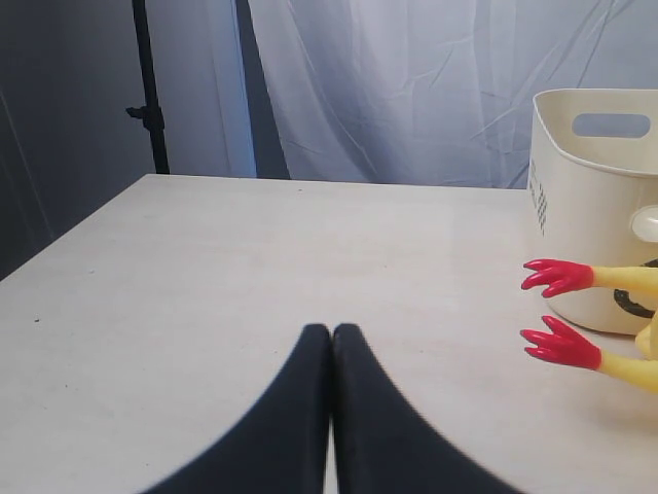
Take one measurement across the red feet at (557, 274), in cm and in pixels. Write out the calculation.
Real span ≈ 2.1 cm
Endpoints: (557, 260), (557, 294)
Span in pixels = 294 - 260 = 34 px
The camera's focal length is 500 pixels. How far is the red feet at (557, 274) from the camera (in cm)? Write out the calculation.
Depth = focal length × real span / span in pixels = 500 × 2.1 / 34 = 30.9 cm
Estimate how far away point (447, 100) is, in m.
0.80
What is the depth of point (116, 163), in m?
1.26
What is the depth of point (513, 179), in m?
0.81
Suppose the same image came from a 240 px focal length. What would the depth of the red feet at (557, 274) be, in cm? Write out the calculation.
Depth = focal length × real span / span in pixels = 240 × 2.1 / 34 = 14.8 cm
